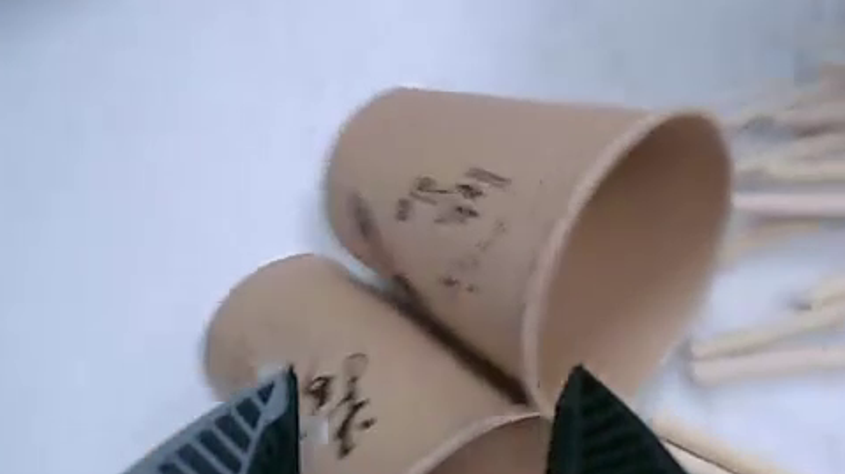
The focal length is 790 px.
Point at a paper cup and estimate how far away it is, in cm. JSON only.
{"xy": [551, 229], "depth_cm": 14.9}
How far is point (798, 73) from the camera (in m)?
0.21
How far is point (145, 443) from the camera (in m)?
0.30
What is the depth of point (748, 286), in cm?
20.6
